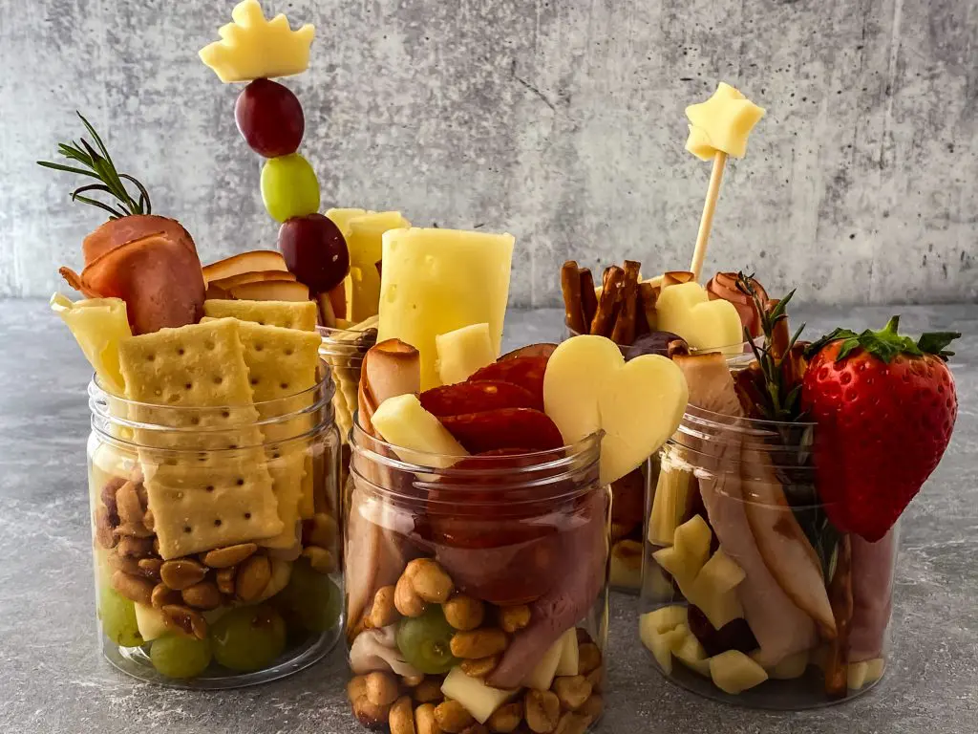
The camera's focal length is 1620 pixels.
Side to side, the width of the snack jar filled with food at (789, 513) is about 70 mm.
The width of the strawberry is 40 mm.
At its longest, the strawberry measures roughly 59 mm.
The true width of the glass mason jar at (214, 535) is 69 mm.
The width of the heart-shaped cheese at (614, 400) is 37 mm.
